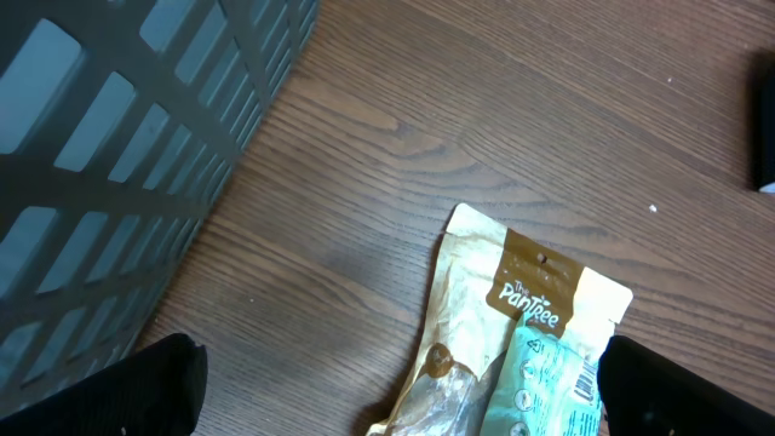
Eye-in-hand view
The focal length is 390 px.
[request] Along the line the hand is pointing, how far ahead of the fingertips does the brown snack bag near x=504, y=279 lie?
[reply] 16.3 cm.
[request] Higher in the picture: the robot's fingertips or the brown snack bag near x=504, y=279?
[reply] The brown snack bag near x=504, y=279.
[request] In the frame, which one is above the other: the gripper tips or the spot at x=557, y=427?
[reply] The gripper tips.
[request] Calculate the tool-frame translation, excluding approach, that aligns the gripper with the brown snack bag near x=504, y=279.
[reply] 8.2 cm right, 9.0 cm down.
